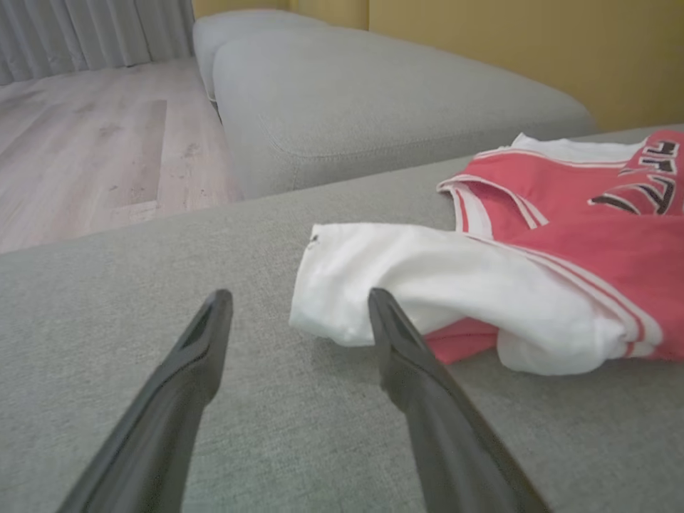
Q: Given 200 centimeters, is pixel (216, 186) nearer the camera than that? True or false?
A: true
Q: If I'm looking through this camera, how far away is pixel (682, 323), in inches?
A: Pixel (682, 323) sits about 6 inches away.
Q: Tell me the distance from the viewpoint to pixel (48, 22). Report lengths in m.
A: About 2.40 meters.
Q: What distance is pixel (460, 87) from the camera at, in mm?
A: The camera is 601 millimeters from pixel (460, 87).
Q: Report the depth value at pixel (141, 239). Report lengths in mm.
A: Estimated at 253 millimeters.
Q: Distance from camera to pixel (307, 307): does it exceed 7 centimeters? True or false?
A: true
